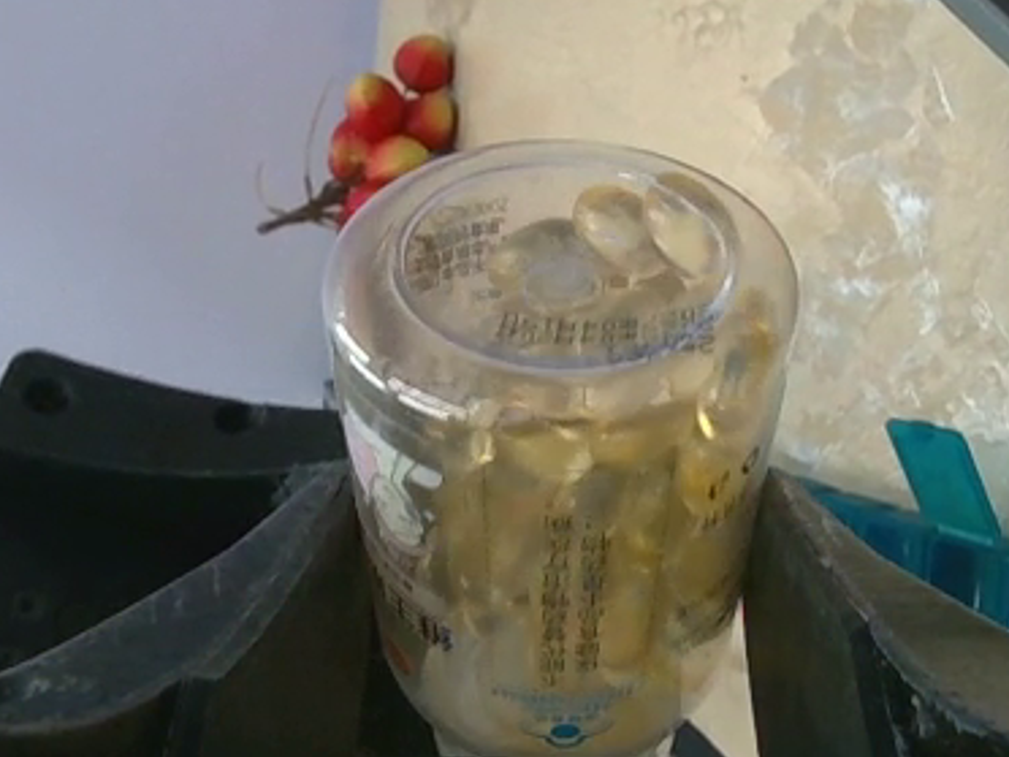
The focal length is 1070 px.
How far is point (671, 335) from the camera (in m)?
0.10
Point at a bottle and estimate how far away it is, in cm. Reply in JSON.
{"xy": [560, 316], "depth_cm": 10.5}
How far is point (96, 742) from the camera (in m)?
0.06
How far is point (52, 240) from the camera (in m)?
0.79
